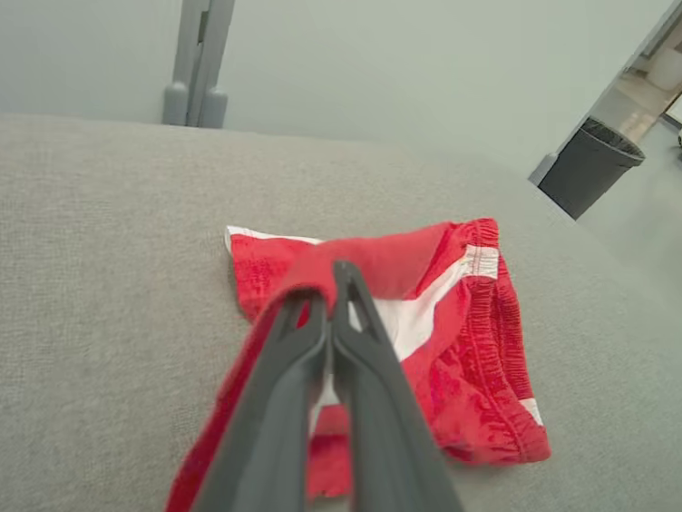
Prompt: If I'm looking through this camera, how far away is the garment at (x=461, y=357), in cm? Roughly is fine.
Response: 31

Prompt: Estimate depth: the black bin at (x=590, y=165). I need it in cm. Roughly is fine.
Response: 127

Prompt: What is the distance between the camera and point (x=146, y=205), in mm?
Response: 325

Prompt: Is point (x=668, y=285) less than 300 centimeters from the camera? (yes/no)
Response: yes

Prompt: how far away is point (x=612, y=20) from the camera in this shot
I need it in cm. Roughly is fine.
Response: 101

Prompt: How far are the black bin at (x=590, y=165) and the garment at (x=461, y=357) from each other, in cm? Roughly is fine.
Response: 119

